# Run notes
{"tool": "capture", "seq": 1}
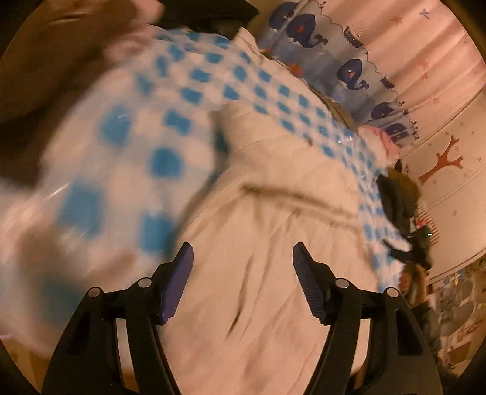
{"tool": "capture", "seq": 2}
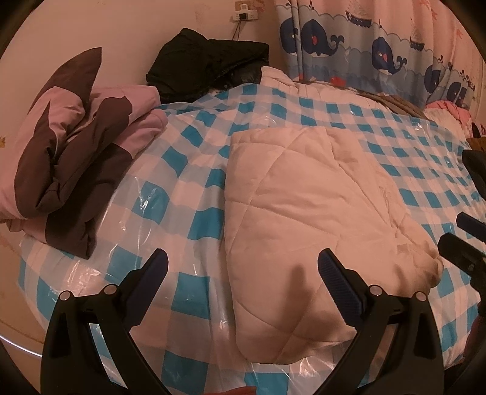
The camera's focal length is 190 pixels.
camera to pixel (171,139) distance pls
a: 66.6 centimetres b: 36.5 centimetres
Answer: b: 36.5 centimetres
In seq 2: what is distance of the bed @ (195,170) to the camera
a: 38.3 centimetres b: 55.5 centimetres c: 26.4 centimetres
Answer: a: 38.3 centimetres
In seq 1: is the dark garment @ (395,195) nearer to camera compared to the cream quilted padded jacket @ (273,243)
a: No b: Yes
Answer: a: No
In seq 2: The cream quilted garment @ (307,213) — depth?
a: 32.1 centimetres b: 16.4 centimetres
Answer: b: 16.4 centimetres
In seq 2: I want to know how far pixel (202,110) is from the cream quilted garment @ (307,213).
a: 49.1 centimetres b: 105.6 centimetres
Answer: a: 49.1 centimetres
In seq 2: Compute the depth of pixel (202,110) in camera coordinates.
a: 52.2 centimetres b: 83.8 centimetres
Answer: a: 52.2 centimetres
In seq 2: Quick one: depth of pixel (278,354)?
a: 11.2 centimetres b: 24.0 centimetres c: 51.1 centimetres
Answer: a: 11.2 centimetres
